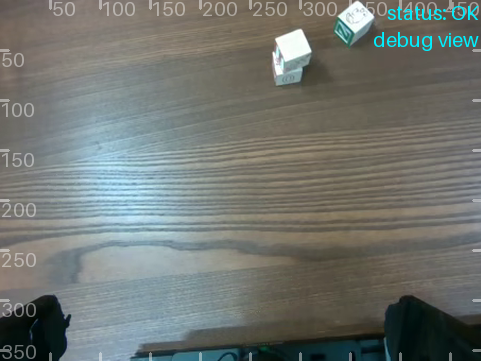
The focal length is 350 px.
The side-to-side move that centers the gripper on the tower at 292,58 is 6.3 cm right.
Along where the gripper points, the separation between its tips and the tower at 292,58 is 31.5 cm.
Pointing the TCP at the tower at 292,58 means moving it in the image up.
